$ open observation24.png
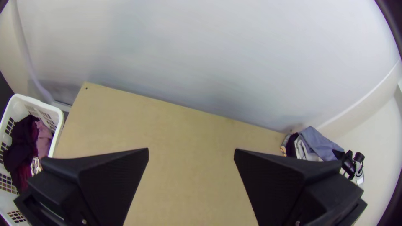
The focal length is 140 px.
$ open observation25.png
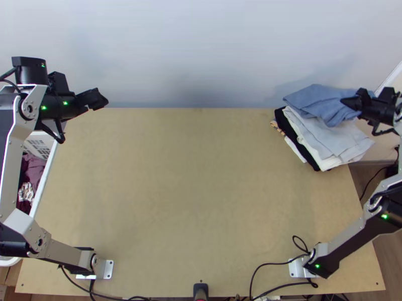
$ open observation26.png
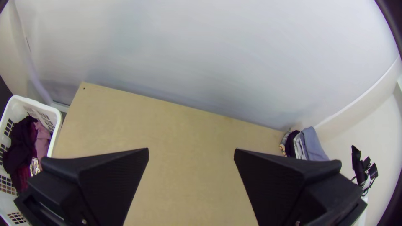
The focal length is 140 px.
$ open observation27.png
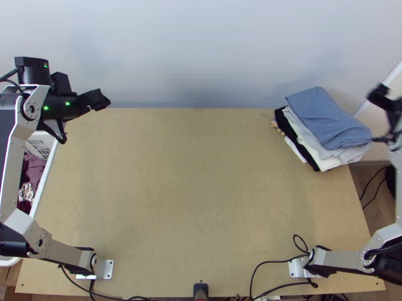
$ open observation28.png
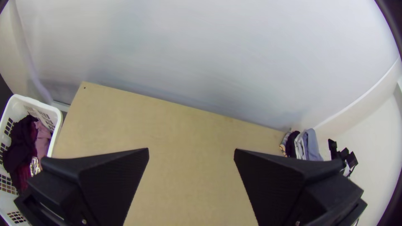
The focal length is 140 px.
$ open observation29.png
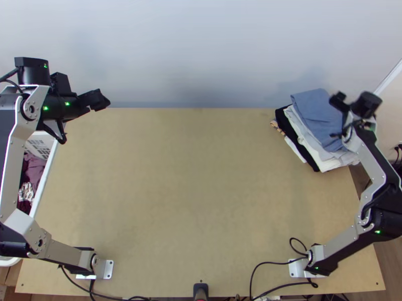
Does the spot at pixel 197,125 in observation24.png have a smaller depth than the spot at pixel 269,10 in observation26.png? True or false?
False
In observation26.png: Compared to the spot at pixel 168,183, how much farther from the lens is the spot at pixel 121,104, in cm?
6 centimeters
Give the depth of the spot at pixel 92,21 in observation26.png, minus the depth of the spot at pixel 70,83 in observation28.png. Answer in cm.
-23 centimeters
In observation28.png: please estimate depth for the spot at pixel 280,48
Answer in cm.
37 centimeters
